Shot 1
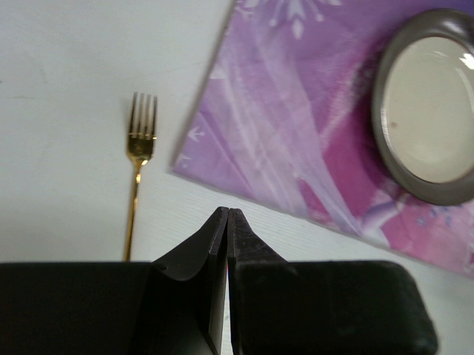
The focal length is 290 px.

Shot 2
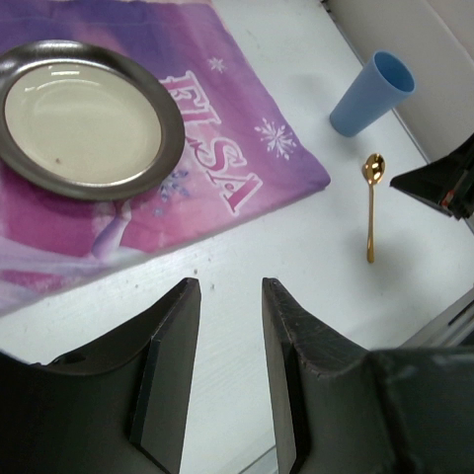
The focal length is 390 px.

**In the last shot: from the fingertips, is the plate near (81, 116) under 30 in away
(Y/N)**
Y

